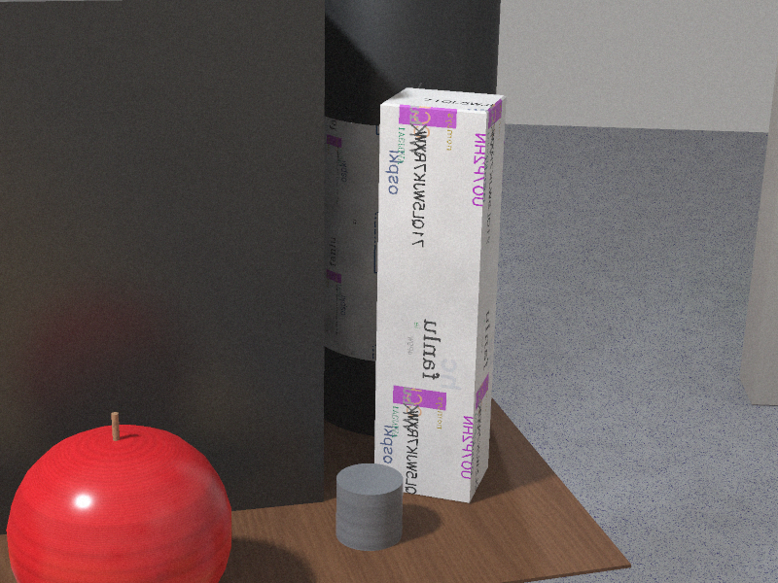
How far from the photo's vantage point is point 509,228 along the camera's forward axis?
12.647 feet

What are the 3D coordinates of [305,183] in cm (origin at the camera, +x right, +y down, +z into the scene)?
(-3.4, -4.4, 53.0)

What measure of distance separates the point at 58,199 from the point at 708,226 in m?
3.572

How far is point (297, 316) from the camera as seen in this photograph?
0.549m

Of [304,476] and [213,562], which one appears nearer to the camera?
[213,562]

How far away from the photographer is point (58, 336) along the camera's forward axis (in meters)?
0.527

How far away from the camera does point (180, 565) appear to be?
45.3cm

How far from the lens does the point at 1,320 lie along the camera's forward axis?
0.520 m

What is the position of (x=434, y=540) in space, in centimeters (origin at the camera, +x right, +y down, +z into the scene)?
(1.9, 10.5, 55.3)

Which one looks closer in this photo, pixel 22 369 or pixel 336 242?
pixel 22 369

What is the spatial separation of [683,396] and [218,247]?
2.336m

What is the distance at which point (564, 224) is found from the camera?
390.2 centimetres

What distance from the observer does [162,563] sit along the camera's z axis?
449mm

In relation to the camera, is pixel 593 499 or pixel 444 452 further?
pixel 593 499

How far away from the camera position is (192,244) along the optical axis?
1.731ft

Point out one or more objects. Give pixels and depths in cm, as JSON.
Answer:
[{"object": "box", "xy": [438, 287], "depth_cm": 55.3}]

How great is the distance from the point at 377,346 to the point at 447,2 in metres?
0.154

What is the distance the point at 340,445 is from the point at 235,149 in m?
0.178
